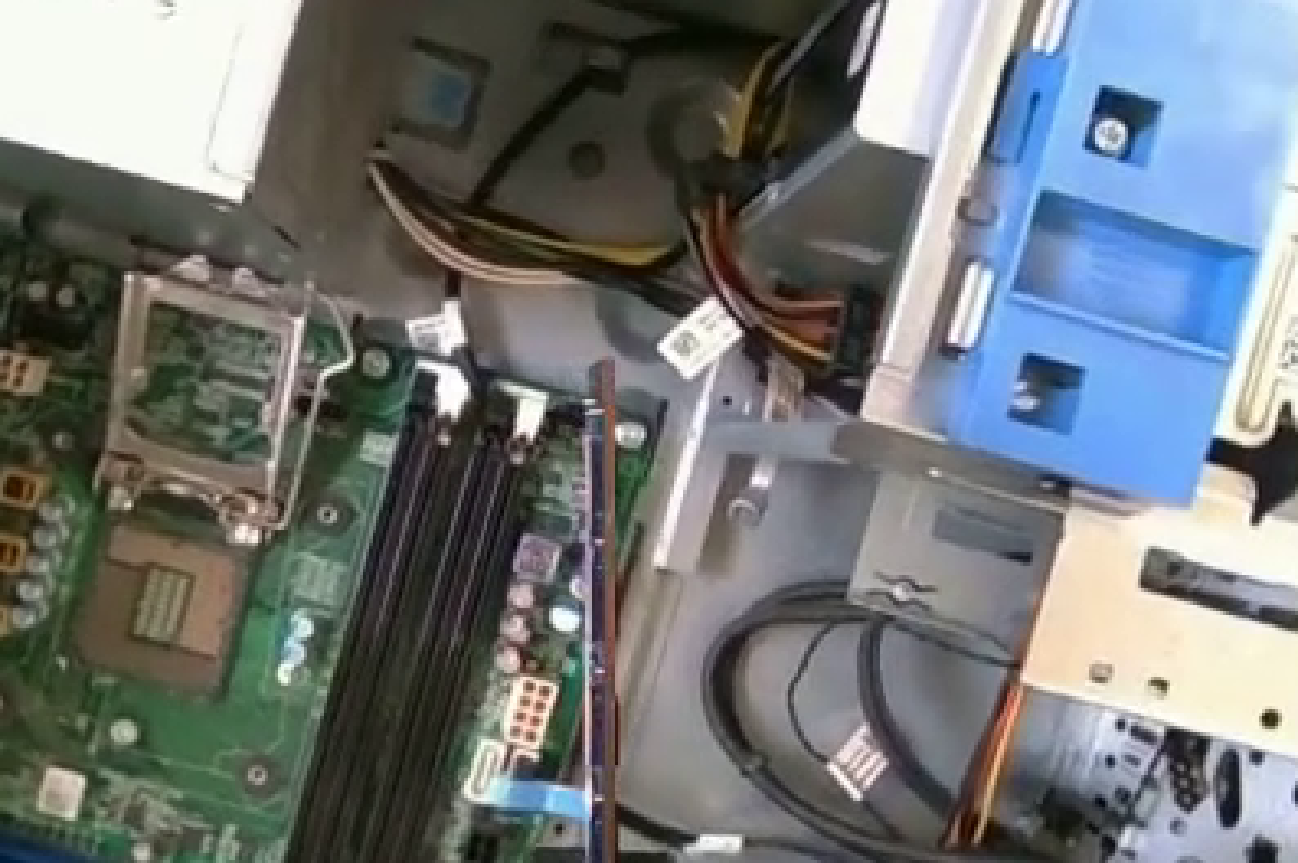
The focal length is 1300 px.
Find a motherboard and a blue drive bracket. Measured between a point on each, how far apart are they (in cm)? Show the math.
Motherboard: pixel (152, 658), depth ≈ 35.1 cm
Blue drive bracket: pixel (1145, 135), depth ≈ 20.3 cm
Difference across the image ≈ 22.3 cm
Depth difference = 35.1 - 20.3 = 14.8 cm
Straight-line distance = sqrt(difference across the image^2 + depth difference^2) = sqrt(22.3^2 + 14.8^2) = 26.8 cm
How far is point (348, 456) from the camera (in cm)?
35.3
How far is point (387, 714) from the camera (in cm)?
35.1
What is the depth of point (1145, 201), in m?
0.20
